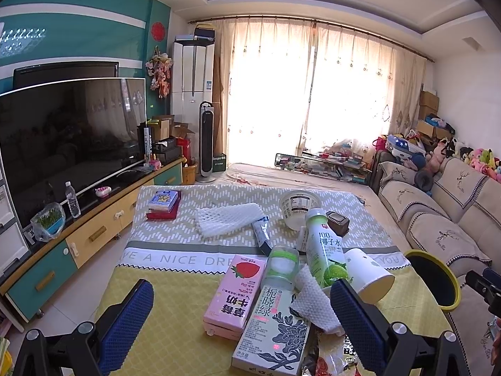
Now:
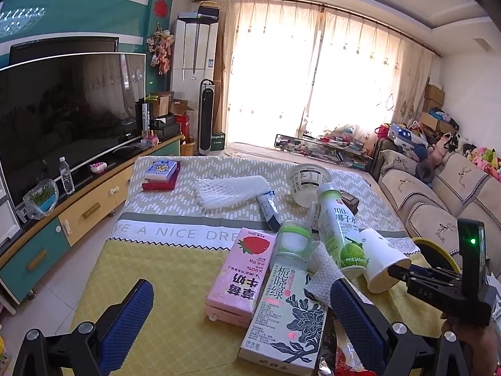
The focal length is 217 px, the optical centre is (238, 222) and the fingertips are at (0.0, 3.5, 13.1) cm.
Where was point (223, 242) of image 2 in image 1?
[220, 267]
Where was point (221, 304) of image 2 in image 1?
[216, 321]
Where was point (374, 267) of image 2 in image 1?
[357, 284]
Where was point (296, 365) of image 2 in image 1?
[280, 372]
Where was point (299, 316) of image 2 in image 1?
[284, 331]
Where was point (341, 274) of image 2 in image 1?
[323, 293]
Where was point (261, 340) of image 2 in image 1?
[249, 351]
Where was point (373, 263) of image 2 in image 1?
[356, 281]
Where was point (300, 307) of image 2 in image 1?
[285, 323]
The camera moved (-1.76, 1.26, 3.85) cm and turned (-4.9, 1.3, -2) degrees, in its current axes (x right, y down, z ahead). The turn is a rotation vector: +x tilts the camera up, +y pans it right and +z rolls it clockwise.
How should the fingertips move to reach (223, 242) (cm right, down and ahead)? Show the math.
Match in image 1: (220, 267)
Lens distortion: small
Corrected for the turn = (220, 267) rotated by (4.9, -1.3, 2) degrees = (214, 247)
Parallax in x = 214 - 223 = -9 px, too small to triangulate
Estimated depth ≈ 31.9 cm
Right of the camera = (x - centre x) * depth / focal length = (223 - 238) * 31.9 / 217 = -2.2 cm
Down from the camera = (y - centre y) * depth / focal length = (242 - 222) * 31.9 / 217 = 2.9 cm
From the fingertips = (right, down, depth) - fingertips = (-2.2, 2.9, 31.9) - (0.0, 3.5, 13.1) = (-2.2, -0.6, 18.8) cm
Would closing now pinch that exact spot? no
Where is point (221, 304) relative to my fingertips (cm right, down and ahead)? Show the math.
Match in image 1: (216, 321)
Lens distortion: too large to triangulate
Estimated depth ≈ 19.7 cm
Right of the camera ≈ -1.7 cm
Down from the camera ≈ 7.8 cm
From the fingertips = (right, down, depth) - fingertips = (-1.7, 7.8, 19.7) - (0.0, 3.5, 13.1) = (-1.7, 4.3, 6.6) cm
Would closing now pinch that exact spot? no
